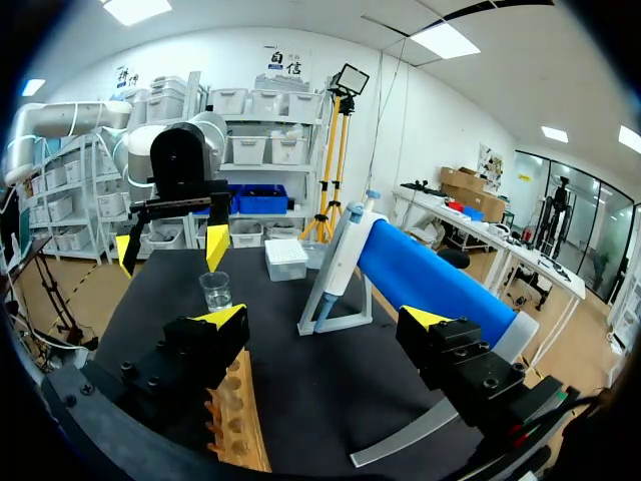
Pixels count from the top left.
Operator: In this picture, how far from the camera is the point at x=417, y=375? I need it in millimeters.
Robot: About 304 mm
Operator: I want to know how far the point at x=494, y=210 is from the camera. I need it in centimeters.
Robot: About 238.5 cm
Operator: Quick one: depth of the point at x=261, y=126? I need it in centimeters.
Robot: About 181.8 cm
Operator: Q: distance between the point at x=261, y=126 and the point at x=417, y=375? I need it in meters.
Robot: About 2.157 m
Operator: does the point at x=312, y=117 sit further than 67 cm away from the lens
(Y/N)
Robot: Y
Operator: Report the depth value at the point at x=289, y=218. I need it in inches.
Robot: About 92.9 in
